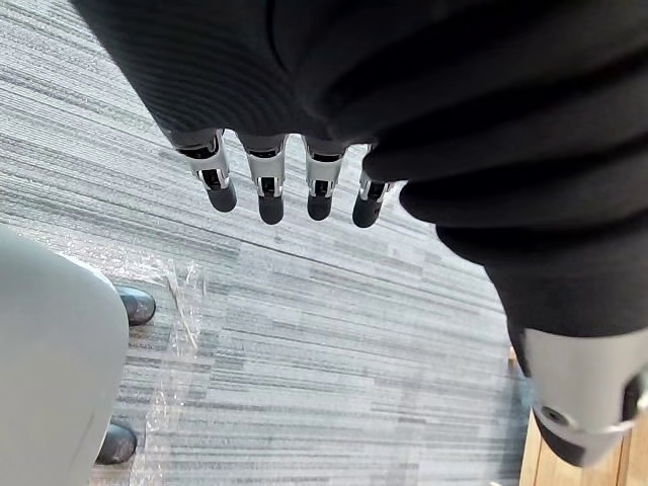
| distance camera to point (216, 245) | 60.9 cm |
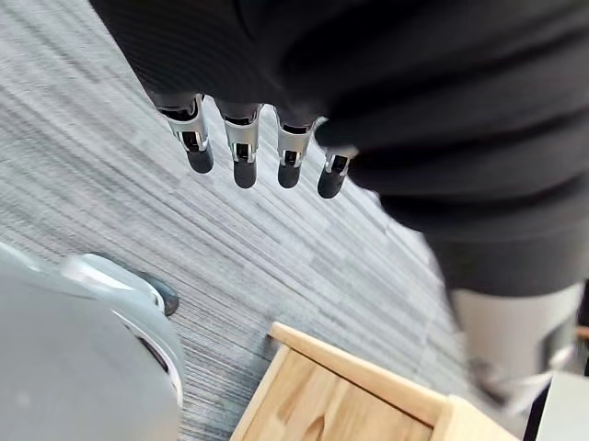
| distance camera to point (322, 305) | 77.9 cm |
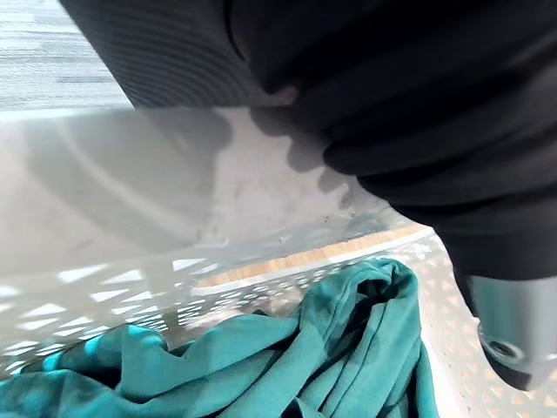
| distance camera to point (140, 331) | 11.5 cm |
